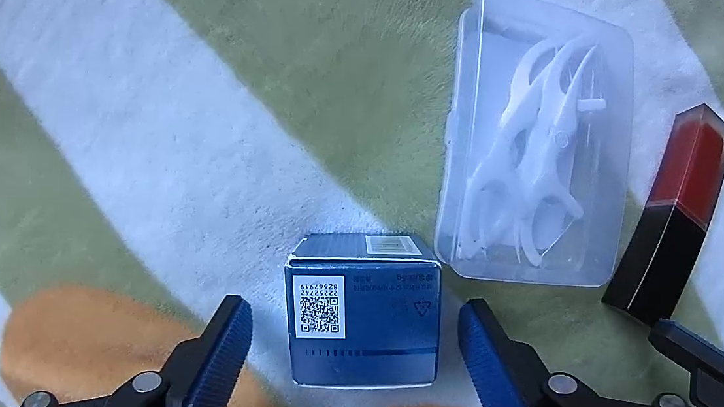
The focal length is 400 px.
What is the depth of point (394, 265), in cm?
9.0
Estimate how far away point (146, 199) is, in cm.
11.1
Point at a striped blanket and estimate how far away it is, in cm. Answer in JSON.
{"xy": [147, 19], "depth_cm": 10.2}
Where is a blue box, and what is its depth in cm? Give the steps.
Location: (364, 319)
Opposite edges: (286, 311), (440, 311)
Size in the image = 440 − 286 = 154 px
True size ≈ 3.6 cm
Depth = focal length × true size ÷ size in the image = 400 × 3.6 ÷ 154 = 9.4 cm
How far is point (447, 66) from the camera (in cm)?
11.2
